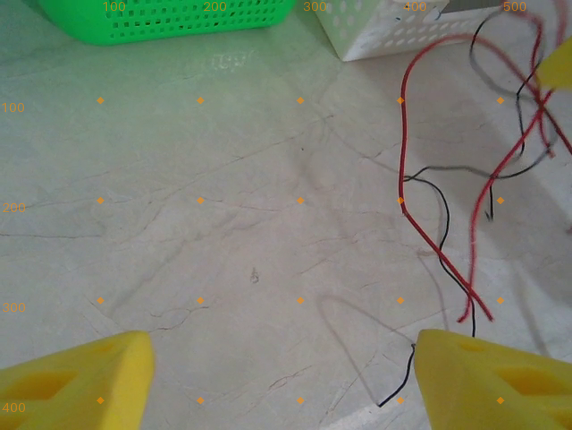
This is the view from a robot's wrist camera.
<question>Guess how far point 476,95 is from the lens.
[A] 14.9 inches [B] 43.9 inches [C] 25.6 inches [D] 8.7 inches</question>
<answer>A</answer>
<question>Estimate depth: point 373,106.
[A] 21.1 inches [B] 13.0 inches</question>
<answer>B</answer>
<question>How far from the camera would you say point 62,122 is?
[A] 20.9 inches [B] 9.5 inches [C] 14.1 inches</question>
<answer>B</answer>
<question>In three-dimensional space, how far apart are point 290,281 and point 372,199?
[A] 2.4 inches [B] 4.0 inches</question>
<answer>B</answer>
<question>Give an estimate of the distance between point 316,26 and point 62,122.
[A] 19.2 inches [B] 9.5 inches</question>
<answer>B</answer>
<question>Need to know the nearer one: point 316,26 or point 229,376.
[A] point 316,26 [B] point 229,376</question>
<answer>B</answer>
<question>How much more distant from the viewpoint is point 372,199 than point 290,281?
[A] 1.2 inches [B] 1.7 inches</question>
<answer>B</answer>
